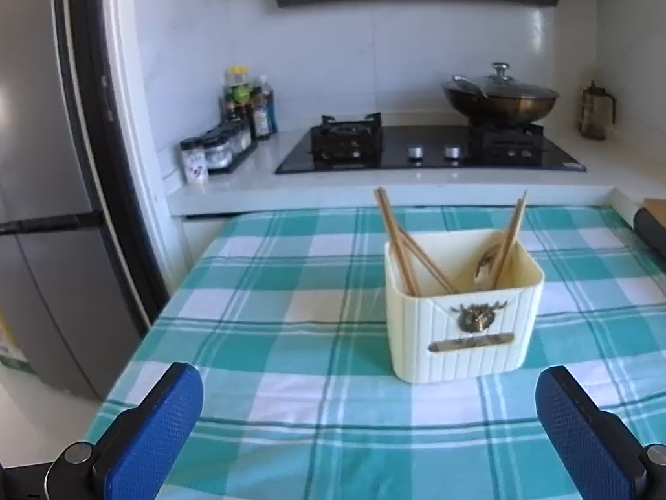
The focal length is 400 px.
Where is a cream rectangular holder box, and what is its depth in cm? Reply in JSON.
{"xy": [443, 335], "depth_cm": 39.7}
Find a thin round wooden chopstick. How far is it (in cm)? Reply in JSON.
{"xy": [378, 192], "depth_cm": 47.3}
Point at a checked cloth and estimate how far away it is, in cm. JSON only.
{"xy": [321, 478], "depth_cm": 33.6}
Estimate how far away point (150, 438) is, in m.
0.08
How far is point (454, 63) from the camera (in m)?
1.19
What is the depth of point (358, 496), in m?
0.32
